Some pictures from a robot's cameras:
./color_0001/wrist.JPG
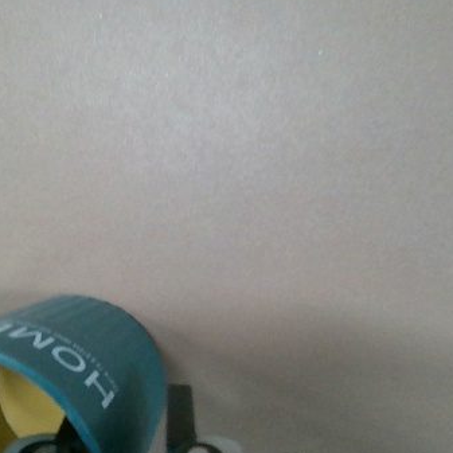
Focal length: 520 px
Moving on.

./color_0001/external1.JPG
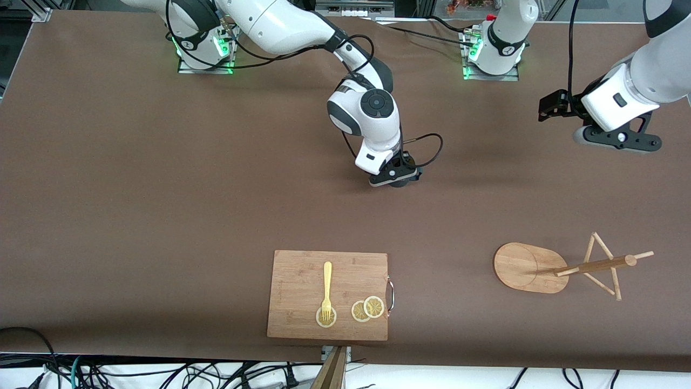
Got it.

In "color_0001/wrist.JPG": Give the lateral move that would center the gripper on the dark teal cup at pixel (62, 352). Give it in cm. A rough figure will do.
2cm to the left.

